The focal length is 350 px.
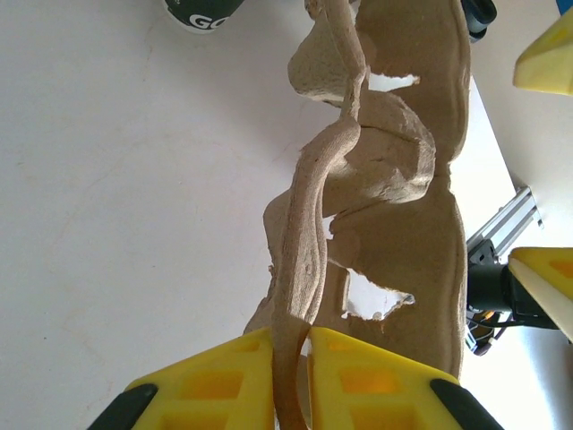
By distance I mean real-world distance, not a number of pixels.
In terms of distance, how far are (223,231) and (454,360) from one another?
0.752 feet

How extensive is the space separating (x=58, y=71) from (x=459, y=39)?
0.277 meters

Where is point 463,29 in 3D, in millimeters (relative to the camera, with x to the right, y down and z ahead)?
(80, -84, 159)

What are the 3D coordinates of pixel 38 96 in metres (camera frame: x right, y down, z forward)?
(-0.183, -0.087, 0.257)

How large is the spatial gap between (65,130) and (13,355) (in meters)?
0.160

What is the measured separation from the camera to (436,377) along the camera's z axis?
65mm

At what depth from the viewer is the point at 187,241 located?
0.301 meters

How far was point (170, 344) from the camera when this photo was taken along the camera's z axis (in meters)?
0.281

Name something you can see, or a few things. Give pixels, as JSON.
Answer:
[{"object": "cup", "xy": [201, 9]}]

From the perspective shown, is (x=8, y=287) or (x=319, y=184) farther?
(x=8, y=287)

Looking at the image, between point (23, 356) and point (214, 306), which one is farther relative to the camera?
point (214, 306)

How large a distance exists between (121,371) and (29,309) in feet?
0.251

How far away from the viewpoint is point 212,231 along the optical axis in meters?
0.315

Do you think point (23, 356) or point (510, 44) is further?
point (510, 44)

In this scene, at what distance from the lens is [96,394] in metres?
0.249

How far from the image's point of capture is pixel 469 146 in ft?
1.918

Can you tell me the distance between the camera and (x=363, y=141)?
120 mm

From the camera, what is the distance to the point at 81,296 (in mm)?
253
